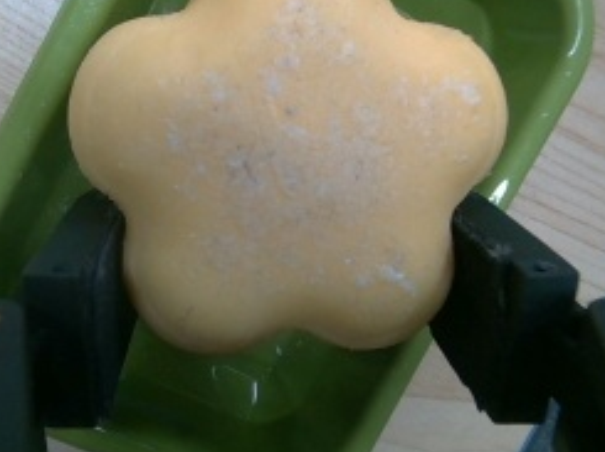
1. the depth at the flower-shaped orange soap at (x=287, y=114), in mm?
68
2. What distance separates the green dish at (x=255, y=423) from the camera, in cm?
12.9
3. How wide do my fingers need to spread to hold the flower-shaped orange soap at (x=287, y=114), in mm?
58
